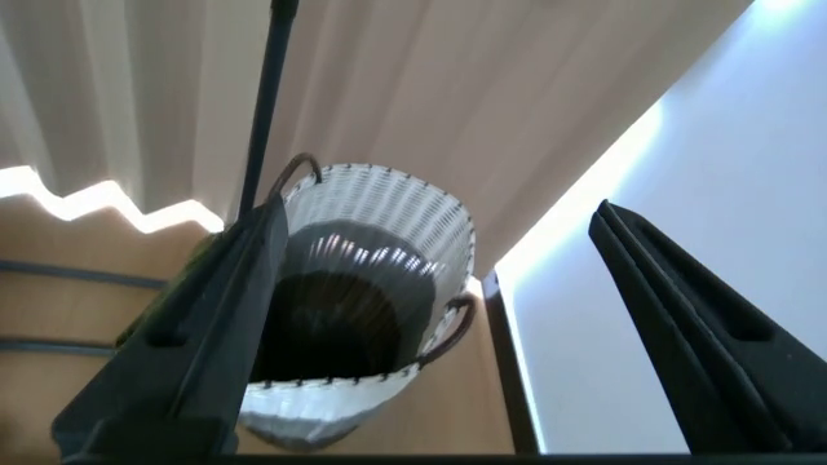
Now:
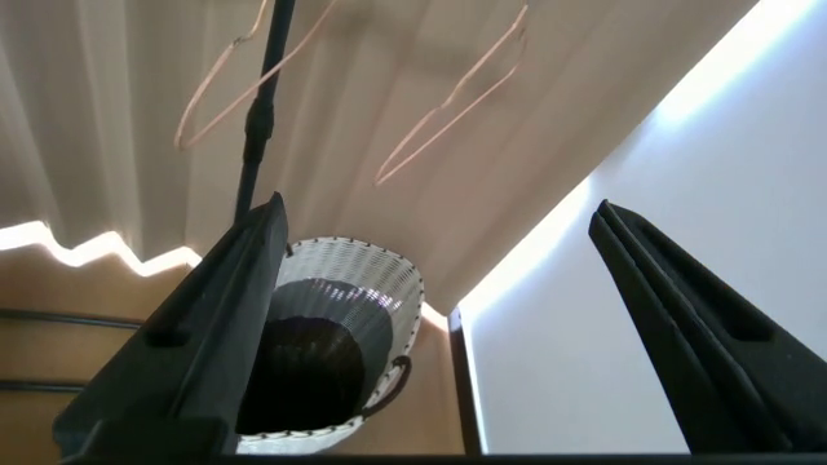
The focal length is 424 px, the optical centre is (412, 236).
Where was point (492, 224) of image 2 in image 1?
[539, 167]
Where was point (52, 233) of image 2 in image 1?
[41, 179]
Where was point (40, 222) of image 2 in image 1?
[28, 167]
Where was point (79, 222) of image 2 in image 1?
[72, 170]
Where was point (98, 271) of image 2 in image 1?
[94, 226]
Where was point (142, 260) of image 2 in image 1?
[144, 212]
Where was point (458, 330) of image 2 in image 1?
[494, 296]
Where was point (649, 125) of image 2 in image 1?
[740, 28]
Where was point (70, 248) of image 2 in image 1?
[62, 196]
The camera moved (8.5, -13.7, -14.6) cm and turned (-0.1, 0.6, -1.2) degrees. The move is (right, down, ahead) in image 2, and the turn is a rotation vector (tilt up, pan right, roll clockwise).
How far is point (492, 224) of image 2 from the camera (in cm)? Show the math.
In image 1: (539, 167)
Lens distortion: small
With the camera's turn undone = (539, 167) rotated by (0.1, -0.6, 1.2) degrees = (536, 169)
Disparity in y = 169 − 224 = -55 px
Pixels from centre = 169 − 236 = -67 px
Depth = (focal length × move down − pixels from centre × move ahead) ÷ disparity = (424 × (-13.7) − (-67) × (-14.6)) ÷ (-55) = (-5808.8 − 978.2) ÷ (-55) = -6787 ÷ (-55) = 123.4 cm
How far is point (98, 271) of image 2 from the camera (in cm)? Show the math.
In image 1: (94, 226)
Lens distortion: small
With the camera's turn undone = (94, 226) rotated by (0.1, -0.6, 1.2) degrees = (87, 218)
Disparity in y = 218 − 271 = -53 px
Pixels from centre = 218 − 236 = -18 px
Depth = (focal length × move down − pixels from centre × move ahead) ÷ disparity = (424 × (-13.7) − (-18) × (-14.6)) ÷ (-53) = (-5808.8 − 262.8) ÷ (-53) = -6071.6 ÷ (-53) = 114.6 cm
